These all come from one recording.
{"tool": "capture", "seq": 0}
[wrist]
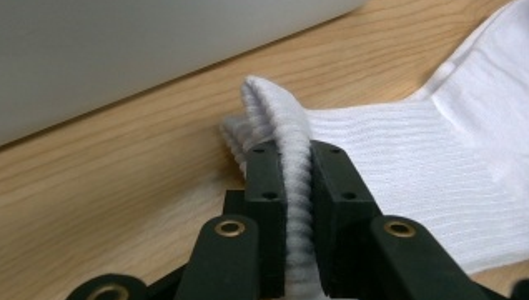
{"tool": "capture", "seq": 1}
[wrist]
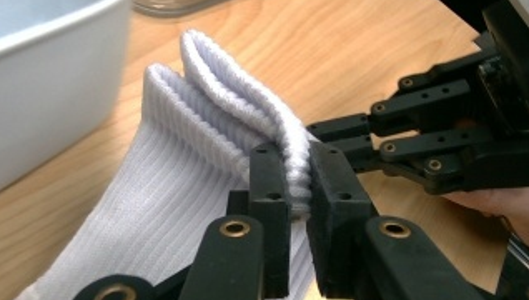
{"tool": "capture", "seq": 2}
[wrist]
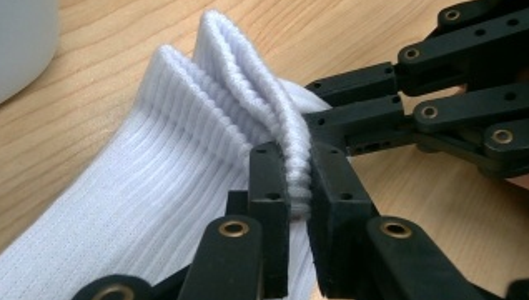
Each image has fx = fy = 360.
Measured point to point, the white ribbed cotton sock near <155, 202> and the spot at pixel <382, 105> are 12 cm apart.
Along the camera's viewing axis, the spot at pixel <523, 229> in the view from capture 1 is 26 cm out.
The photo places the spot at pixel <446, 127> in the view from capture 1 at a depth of 25 cm.
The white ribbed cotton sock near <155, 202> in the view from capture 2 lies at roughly 17 cm from the camera.
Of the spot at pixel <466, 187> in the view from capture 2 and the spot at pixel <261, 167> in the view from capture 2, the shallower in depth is the spot at pixel <261, 167> in the view from capture 2.
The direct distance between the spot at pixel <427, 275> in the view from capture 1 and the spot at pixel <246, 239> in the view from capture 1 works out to 3 cm.
